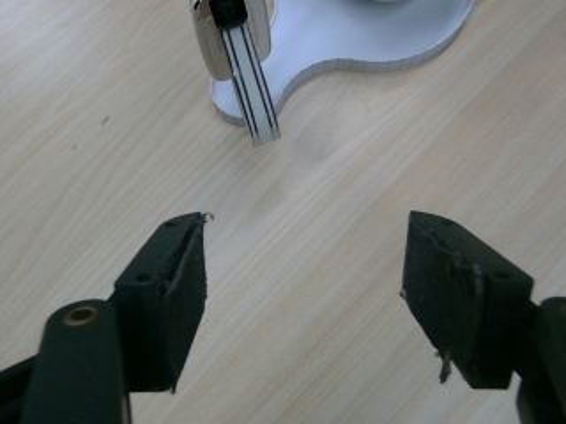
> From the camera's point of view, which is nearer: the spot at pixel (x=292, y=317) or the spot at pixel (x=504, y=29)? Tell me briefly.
The spot at pixel (x=292, y=317) is the nearer one.
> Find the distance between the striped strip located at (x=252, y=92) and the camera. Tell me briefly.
The camera is 21.5 centimeters from the striped strip located at (x=252, y=92).
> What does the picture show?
Two black gripper fingers are over a light wood-grain surface, with a striped strip-like object and a pale, curvy-edged tray-like item near the top.
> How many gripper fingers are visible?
Two fingers.
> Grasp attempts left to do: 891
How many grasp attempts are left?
891 grasp attempts
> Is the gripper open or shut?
The gripper is open.
